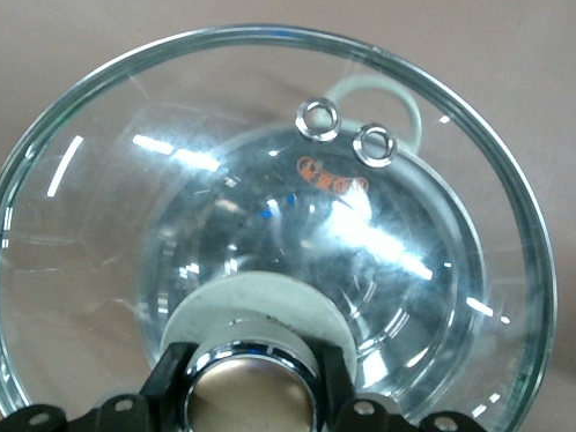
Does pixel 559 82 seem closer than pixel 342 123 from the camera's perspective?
No

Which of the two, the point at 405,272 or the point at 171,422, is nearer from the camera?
the point at 171,422

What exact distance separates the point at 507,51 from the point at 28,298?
0.42m

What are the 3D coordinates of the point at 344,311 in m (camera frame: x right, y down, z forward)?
(0.027, 0.046, 0.219)

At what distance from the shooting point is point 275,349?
0.13m

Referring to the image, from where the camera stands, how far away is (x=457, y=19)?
0.40m

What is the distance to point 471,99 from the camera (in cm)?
40.9

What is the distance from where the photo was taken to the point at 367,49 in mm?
189

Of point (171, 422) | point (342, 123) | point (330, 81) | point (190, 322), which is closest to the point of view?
point (171, 422)

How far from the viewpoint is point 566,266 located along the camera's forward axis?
0.44 meters

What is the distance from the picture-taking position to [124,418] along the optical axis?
0.11m

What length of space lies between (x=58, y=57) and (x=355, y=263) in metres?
0.34

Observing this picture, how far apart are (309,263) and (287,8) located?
0.27m

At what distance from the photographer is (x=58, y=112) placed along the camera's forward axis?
18.6 cm

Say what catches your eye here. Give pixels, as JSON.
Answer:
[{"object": "lid", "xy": [96, 235]}]

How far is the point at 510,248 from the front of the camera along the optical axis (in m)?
0.21

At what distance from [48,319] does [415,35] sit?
0.36m

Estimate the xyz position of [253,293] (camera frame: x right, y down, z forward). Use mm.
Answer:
(-12, 28, 163)
